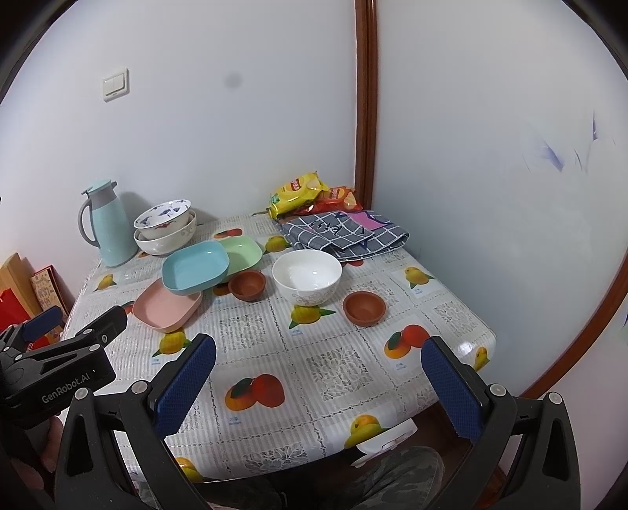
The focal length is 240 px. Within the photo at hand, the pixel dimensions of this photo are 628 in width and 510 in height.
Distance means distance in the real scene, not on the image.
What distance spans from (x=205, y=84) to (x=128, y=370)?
73.2cm

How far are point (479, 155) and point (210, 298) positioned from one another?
643 millimetres

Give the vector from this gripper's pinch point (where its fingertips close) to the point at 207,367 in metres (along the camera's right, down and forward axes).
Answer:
(-0.052, 0.009, -0.033)

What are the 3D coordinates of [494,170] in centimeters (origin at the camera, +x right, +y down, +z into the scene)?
(37.0, -20.5, 38.2)

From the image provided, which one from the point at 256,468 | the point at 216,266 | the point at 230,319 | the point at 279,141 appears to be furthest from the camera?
the point at 279,141

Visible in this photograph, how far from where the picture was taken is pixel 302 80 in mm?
594

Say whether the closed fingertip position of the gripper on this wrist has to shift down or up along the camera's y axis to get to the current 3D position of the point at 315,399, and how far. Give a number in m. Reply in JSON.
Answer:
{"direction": "down", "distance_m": 0.138}

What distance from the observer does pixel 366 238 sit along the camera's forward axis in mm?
559

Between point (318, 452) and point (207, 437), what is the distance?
14.3cm

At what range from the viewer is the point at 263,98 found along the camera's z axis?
0.587 meters

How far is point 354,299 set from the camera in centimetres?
41.1

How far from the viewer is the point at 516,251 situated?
0.381 metres

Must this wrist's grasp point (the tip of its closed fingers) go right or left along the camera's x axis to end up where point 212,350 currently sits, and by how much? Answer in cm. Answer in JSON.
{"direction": "left", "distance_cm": 5.2}

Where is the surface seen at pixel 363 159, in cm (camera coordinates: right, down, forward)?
(15.9, -38.4, 79.3)

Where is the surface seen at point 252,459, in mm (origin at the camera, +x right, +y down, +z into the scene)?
(-79, 230, 215)

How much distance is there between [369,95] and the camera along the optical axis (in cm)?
65.0

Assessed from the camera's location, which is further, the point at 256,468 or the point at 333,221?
the point at 333,221

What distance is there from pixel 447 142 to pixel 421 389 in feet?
1.777

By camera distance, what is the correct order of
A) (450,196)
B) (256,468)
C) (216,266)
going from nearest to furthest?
1. (256,468)
2. (216,266)
3. (450,196)

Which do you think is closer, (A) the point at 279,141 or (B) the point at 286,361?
(B) the point at 286,361

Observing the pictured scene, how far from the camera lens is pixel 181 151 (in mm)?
574

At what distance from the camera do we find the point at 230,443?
0.227 meters

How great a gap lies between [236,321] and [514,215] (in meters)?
0.577

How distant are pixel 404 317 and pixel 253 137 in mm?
648

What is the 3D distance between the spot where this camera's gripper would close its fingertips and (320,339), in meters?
0.252

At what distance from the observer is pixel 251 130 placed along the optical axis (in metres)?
0.631

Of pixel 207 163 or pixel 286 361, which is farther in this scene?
pixel 207 163
